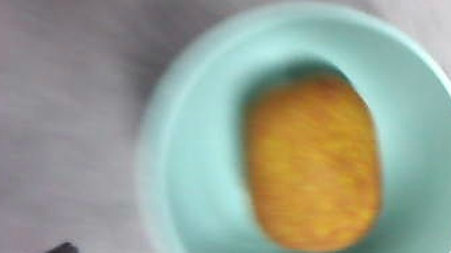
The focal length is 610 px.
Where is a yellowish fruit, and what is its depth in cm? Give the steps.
Location: (313, 162)
Opposite edges: (313, 75), (313, 252)
Size in pixels = 252 − 75 = 177 px
Real size ≈ 6.8 cm
Distance = focal length × real size / size in pixels = 610 × 6.8 / 177 = 23.4 cm
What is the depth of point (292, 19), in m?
0.227
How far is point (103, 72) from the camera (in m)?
0.265
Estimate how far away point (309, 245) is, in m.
0.235
